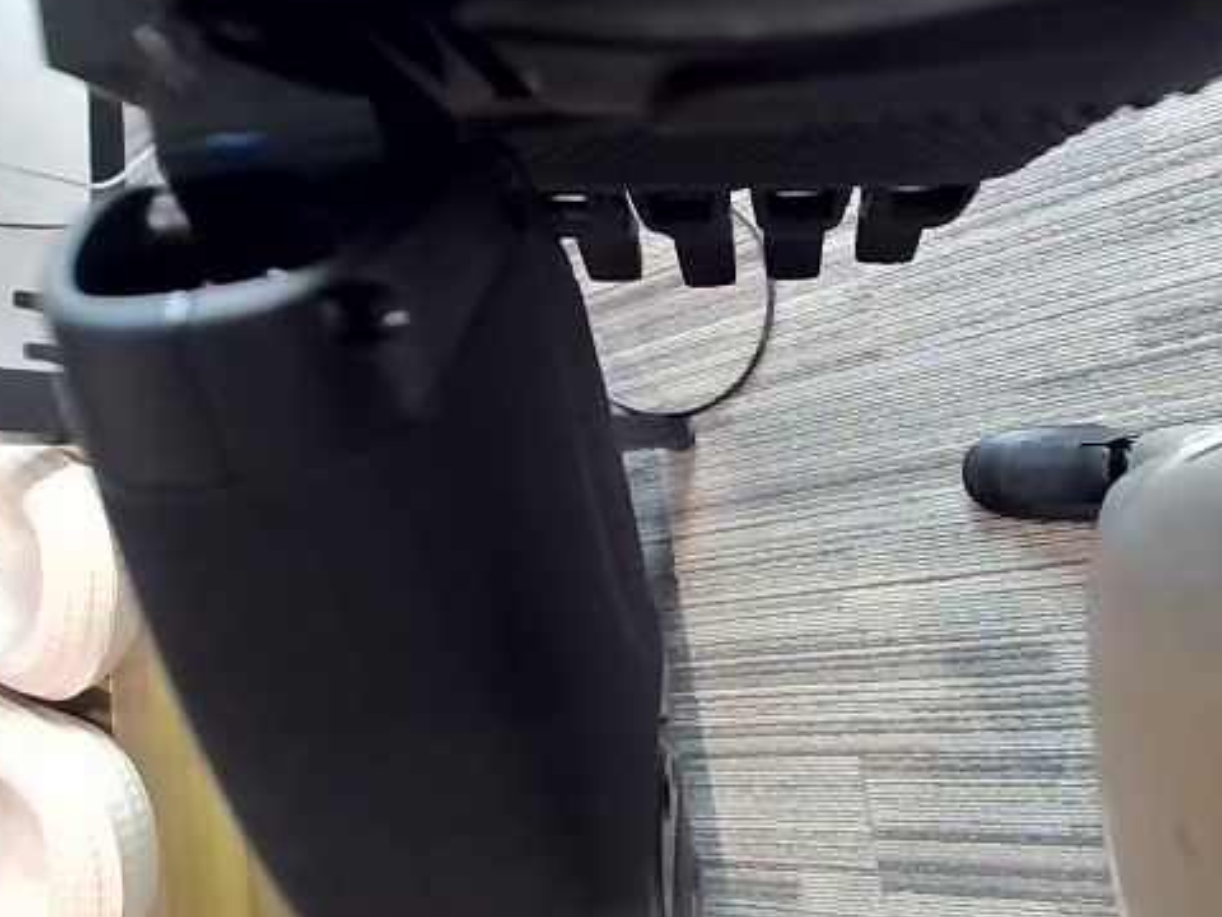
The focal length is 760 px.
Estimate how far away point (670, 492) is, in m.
0.69
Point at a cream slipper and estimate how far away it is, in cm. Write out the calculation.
Pixel: (1, 571)
Opposite edges: (10, 452), (10, 683)
Apparent size = 683 - 452 = 231 px
Physical size ~ 8.0 cm
Distance = focal length * physical size / apparent size = 760 * 8.0 / 231 = 26.3 cm
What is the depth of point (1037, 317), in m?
0.56
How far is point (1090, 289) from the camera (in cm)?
54.2
